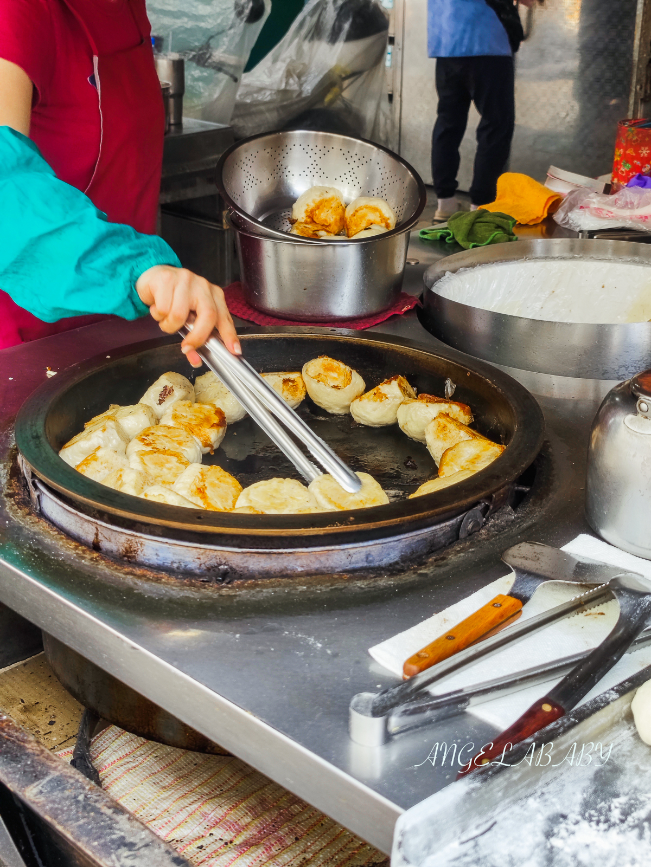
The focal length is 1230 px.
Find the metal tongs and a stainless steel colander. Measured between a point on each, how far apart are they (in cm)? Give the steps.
Metal tongs: pixel (271, 407), depth ~ 120.1 cm
Stainless steel colander: pixel (308, 166), depth ~ 176.8 cm
Offset in the image plane ~ 36.0 cm
Depth offset = 176.8 - 120.1 = 56.7 cm
Distance = sqrt(offset in the image plane**2 + depth offset**2) = sqrt(36.0**2 + 56.7**2) = 67.2 cm
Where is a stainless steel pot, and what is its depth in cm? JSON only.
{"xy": [321, 275], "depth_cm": 157.5}
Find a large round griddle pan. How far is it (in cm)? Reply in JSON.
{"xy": [259, 449], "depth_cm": 142.9}
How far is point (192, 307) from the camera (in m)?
1.25
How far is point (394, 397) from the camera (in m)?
1.44
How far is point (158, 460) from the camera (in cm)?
130.8
